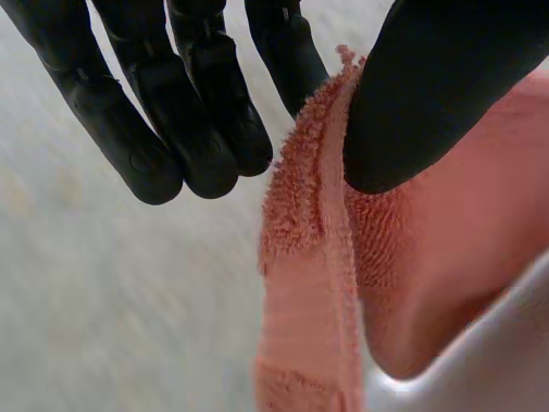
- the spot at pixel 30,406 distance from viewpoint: 0.452 m.
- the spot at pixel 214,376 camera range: 0.504 m.
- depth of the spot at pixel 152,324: 0.497 m.
